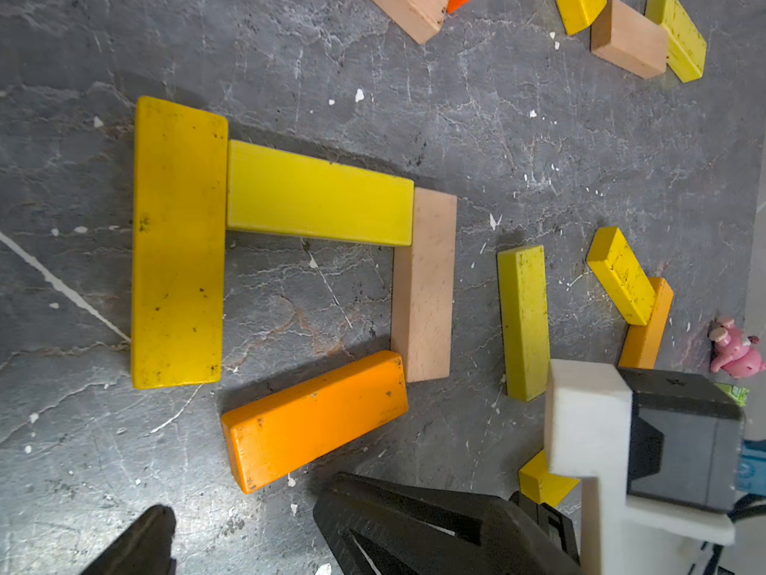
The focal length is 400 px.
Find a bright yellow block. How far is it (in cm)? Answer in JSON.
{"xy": [612, 260], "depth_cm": 29.0}
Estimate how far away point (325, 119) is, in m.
0.176
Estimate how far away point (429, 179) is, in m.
0.210
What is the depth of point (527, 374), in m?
0.245
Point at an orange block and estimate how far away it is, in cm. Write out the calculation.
Pixel: (318, 415)
Edges: (229, 456), (405, 385)
Size in pixels = √((405 - 229)² + (456 - 385)²) = 190 px
True size ≈ 8.6 cm
Distance from the camera = focal length × true size / size in pixels = 400 × 8.6 / 190 = 18.1 cm
